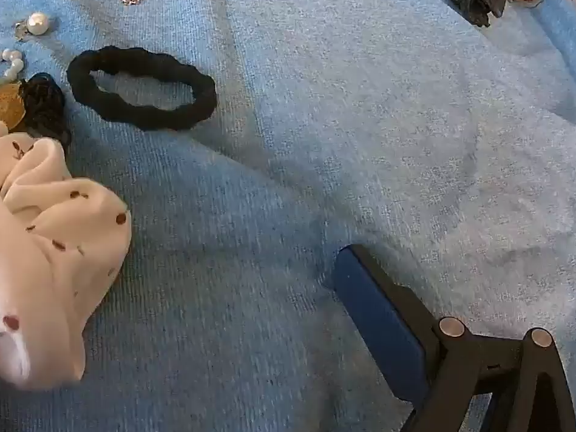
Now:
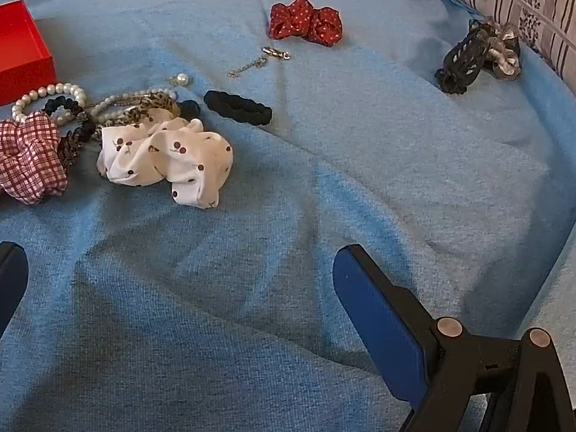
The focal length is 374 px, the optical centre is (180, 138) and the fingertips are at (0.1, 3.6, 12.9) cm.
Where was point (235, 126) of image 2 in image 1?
[135, 140]
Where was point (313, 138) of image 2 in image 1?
[302, 133]
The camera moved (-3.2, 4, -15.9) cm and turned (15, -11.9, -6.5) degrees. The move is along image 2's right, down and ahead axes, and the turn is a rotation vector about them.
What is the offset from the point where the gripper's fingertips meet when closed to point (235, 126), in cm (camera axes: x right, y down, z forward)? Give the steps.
Match in image 1: (135, 140)
Lens distortion: small
Corrected for the turn = (135, 140) rotated by (-15, 11.9, 6.5) degrees = (207, 239)
Parallax in y = 239 − 126 = 113 px
Pixels from centre = 239 − 138 = 101 px
Depth = (focal length × move down − pixels from centre × move ahead) ÷ parallax = (374 × 4 − 101 × (-15.9)) ÷ 113 = (1496 − (-1605.9)) ÷ 113 = 3101.9 ÷ 113 = 27.5 cm
Right of the camera = (x − centre x) × depth ÷ focal length = (235 − 180) × 27.5 ÷ 374 = 4.0 cm
Down from the camera = (y − centre y) × depth ÷ focal length = (126 − 138) × 27.5 ÷ 374 = -0.9 cm
From the fingertips = (right, down, depth) − fingertips = (4.0, -0.9, 27.5) − (0.1, 3.6, 12.9) = (3.9, -4.5, 14.6) cm
Between the fingers? no
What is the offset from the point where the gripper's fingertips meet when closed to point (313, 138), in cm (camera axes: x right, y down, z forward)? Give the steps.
Match in image 1: (302, 133)
Lens distortion: small
Corrected for the turn = (302, 133) rotated by (-15, 11.9, 6.5) degrees = (397, 259)
Parallax in y = 259 − 138 = 121 px
Pixels from centre = 259 − 138 = 121 px
Depth = (focal length × move down − pixels from centre × move ahead) ÷ parallax = (374 × 4 − 121 × (-15.9)) ÷ 121 = (1496 − (-1923.9)) ÷ 121 = 3419.9 ÷ 121 = 28.3 cm
Right of the camera ≈ 10.6 cm
Down from the camera ≈ 0.0 cm
From the fingertips = (right, down, depth) − fingertips = (10.6, 0.0, 28.3) − (0.1, 3.6, 12.9) = (10.5, -3.6, 15.4) cm
Between the fingers? no
